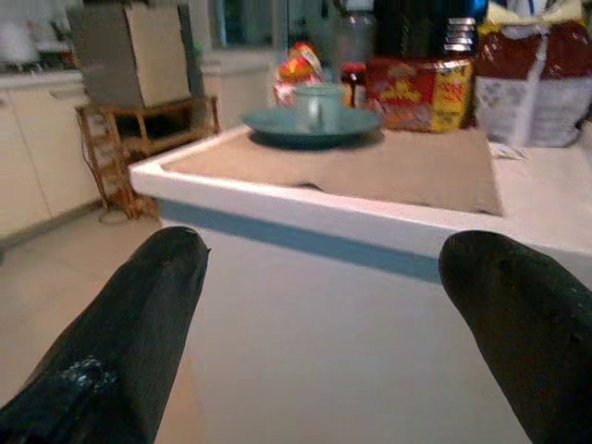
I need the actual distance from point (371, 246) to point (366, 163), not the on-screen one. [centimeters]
Just about 15.0 centimeters.
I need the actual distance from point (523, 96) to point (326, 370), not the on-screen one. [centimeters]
Just about 47.3 centimeters.
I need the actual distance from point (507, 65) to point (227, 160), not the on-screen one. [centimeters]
Just about 42.2 centimeters.
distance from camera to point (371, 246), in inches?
Somewhere near 14.8 inches.
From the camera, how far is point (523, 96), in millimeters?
535 millimeters from the camera.
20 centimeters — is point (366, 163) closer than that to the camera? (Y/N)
N.
